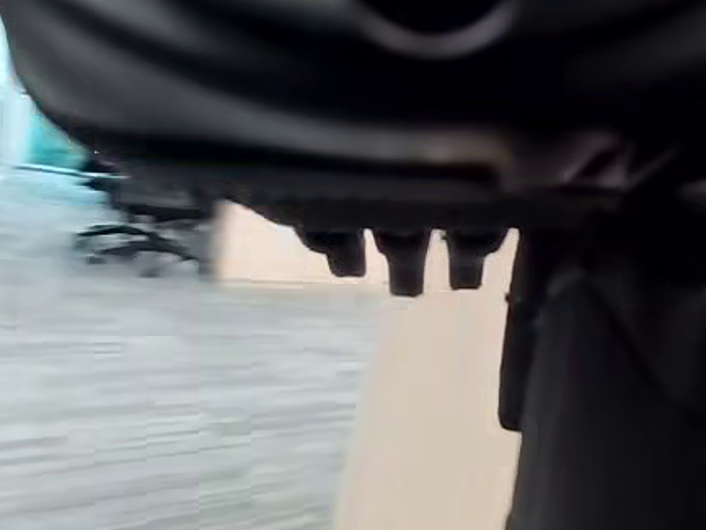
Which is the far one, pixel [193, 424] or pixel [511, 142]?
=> Pixel [193, 424]
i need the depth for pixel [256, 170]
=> 5.2 centimetres
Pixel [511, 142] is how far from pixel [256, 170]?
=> 2.6 centimetres
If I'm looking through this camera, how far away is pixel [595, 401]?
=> 5.1 centimetres
